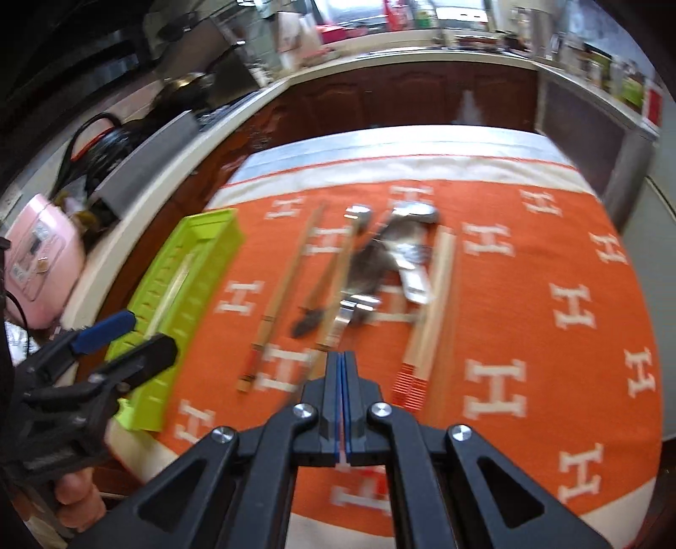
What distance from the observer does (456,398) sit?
0.534 ft

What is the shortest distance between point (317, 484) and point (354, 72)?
1190 millimetres

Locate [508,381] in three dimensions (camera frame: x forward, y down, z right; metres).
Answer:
(0.156, 0.068, 0.128)

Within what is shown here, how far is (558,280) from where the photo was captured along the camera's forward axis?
0.593 ft

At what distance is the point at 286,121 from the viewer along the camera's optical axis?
0.863m

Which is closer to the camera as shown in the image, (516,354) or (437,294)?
(516,354)

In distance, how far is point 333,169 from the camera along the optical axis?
0.374 meters

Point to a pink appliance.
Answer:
(38,262)

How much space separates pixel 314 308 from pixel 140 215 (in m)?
0.392

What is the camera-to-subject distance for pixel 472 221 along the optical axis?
24.7 cm

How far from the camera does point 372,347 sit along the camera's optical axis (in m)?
0.204

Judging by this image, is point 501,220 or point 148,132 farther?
point 148,132

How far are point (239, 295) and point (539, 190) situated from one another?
0.403 meters

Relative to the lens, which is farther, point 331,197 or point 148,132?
point 148,132

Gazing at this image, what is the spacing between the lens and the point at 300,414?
0.246ft

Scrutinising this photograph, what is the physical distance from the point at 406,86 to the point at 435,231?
94.5 cm

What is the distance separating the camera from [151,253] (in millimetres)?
406

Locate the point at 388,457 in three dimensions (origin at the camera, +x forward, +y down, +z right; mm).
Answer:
(65, 50, 15)
